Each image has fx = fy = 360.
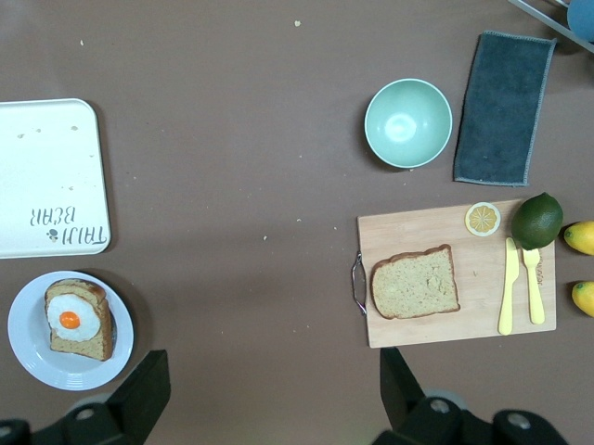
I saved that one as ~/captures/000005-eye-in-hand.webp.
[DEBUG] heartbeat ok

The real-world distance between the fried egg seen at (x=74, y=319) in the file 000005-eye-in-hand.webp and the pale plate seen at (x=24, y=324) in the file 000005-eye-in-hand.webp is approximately 11.5 cm.
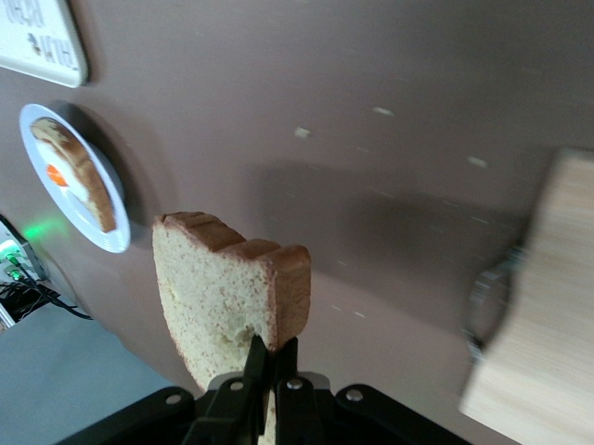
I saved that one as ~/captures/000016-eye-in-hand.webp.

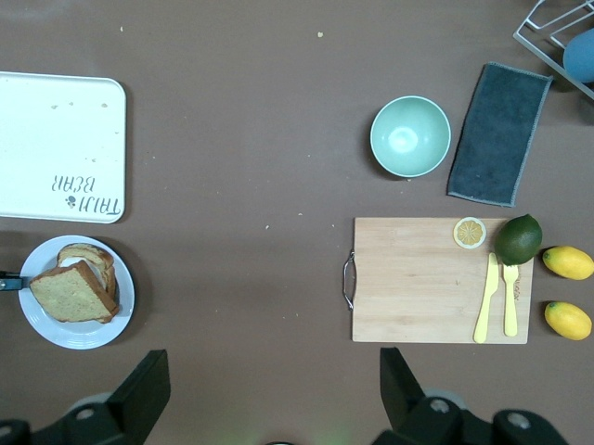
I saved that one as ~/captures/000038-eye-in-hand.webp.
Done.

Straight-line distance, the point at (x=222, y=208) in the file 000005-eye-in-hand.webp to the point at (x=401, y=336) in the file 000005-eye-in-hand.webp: 38.4 cm.
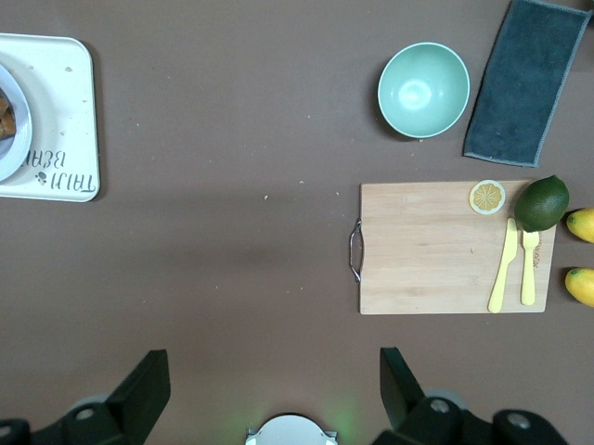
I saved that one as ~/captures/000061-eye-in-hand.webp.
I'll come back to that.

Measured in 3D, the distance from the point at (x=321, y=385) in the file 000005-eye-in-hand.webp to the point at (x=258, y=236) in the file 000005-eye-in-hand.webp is 29.8 cm.
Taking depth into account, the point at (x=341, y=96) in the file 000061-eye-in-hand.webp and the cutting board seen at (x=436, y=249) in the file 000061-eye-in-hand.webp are 30.2 cm apart.
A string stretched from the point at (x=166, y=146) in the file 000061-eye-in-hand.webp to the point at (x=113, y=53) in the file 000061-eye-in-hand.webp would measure 16.8 cm.
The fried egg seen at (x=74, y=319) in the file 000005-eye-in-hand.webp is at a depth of 59.8 cm.
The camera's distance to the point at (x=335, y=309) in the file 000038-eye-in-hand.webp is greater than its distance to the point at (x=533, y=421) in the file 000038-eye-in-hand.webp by 59.0 cm.
